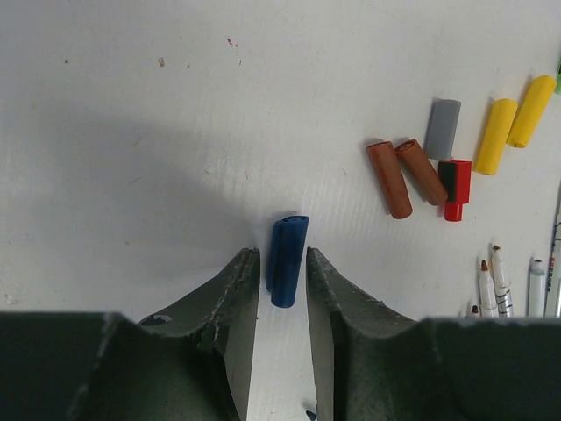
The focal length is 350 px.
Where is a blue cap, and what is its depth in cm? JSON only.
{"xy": [287, 246], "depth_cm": 15.0}
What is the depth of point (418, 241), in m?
0.196
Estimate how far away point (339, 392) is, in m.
0.060
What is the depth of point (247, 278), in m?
0.106
